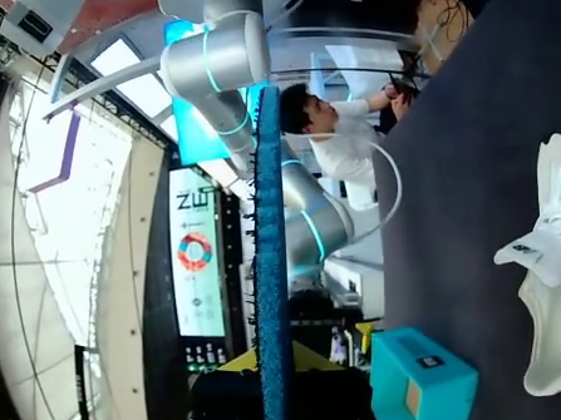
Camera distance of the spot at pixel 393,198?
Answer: The camera is 0.86 m from the spot at pixel 393,198.
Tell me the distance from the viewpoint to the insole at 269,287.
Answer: Roughly 0.06 m from the viewpoint.
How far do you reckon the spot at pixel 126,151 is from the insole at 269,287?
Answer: Around 6.41 m.
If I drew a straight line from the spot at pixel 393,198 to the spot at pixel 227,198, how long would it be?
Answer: Straight line: 7.02 m.
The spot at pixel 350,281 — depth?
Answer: 2.93 m, roughly.
